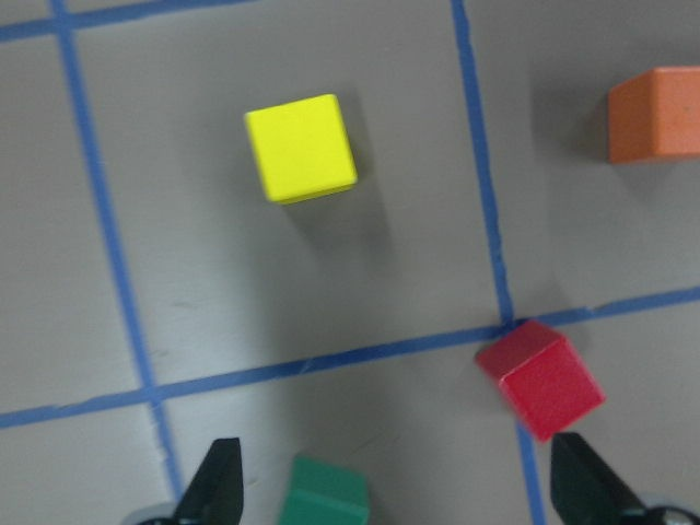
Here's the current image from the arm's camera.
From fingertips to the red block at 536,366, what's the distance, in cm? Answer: Around 16.2cm, I'd say.
